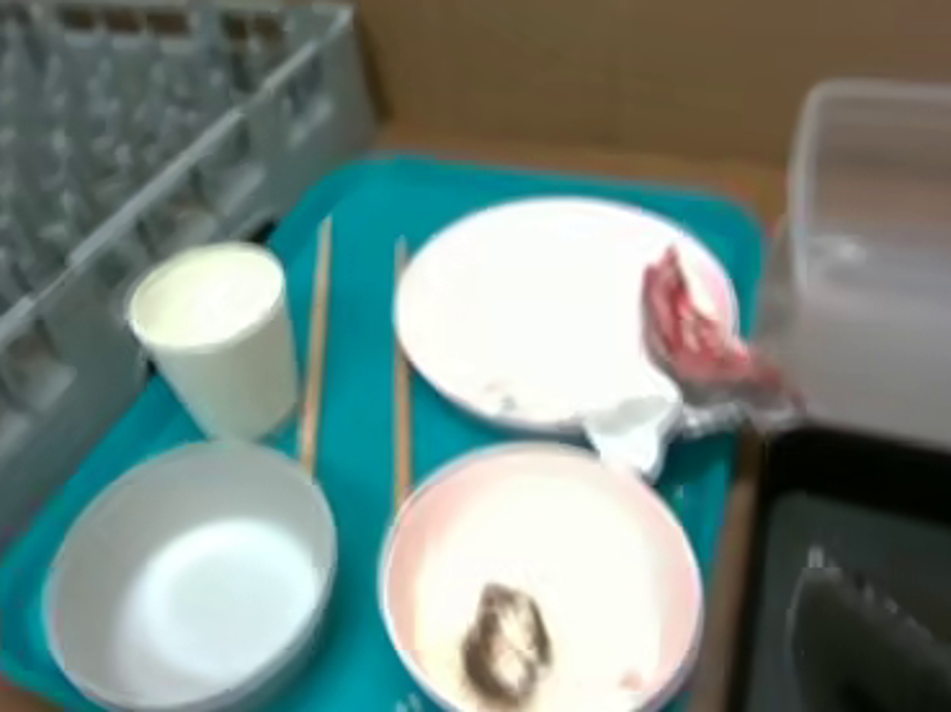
If this image were displayed normally, would the white cup near (207,316) show up on the left or right half?

left

Suppose the bowl near (197,558) gets flicked horizontally so it leaves the picture as soon as possible. Does it go right or left?

left

If the image gets a direction arrow showing which way the gripper must move to reach the white cup near (207,316), does it point right or left?

left

